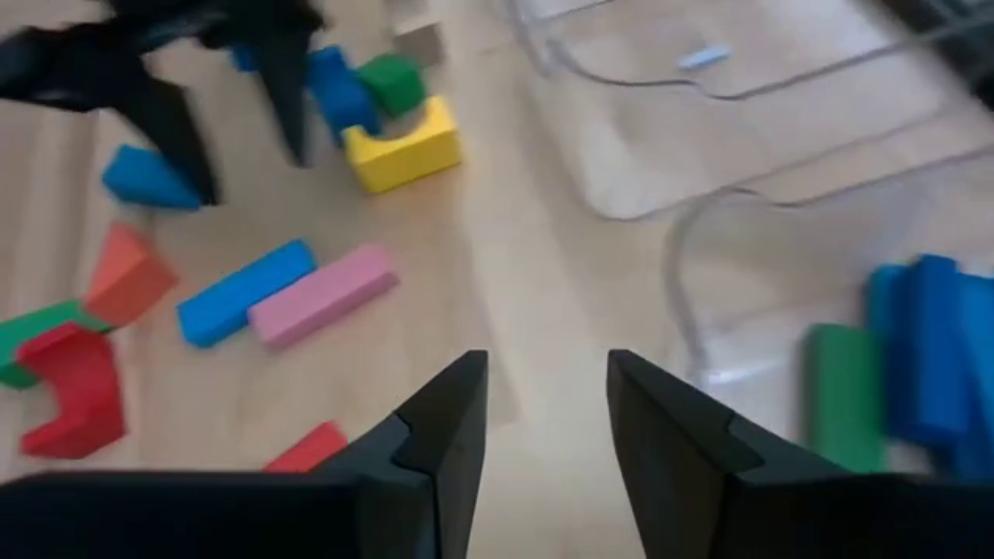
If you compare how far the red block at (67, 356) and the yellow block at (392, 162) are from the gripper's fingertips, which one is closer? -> The yellow block
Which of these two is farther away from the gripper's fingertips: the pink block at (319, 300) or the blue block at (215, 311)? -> The blue block
